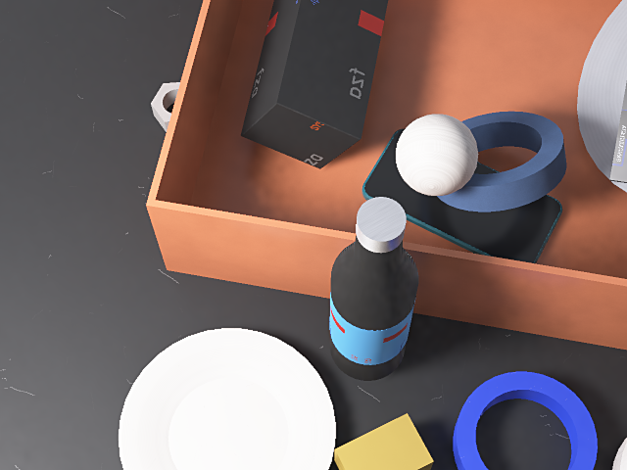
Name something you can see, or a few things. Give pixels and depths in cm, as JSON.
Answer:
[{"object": "bottle", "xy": [372, 294], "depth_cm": 73.5}]

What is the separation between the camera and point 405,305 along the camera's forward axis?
755 mm

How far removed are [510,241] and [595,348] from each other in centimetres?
10.8

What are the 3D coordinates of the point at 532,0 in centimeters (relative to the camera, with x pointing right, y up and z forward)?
(20.0, 21.4, 102.5)

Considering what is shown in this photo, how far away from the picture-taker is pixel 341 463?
82.2 centimetres

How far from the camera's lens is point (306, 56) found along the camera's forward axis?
0.89 metres

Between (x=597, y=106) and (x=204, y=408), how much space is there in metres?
0.42

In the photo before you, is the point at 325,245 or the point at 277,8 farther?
the point at 277,8

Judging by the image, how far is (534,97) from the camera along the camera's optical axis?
0.98 m

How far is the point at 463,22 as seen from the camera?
1.02 m

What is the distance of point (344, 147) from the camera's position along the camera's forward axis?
911 millimetres

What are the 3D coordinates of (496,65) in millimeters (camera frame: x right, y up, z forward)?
(162, 151, 996)

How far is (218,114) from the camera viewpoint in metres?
0.98

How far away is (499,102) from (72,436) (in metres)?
0.46

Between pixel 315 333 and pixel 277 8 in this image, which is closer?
pixel 315 333

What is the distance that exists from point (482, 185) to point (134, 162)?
0.30 meters

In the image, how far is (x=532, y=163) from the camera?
86.6 cm
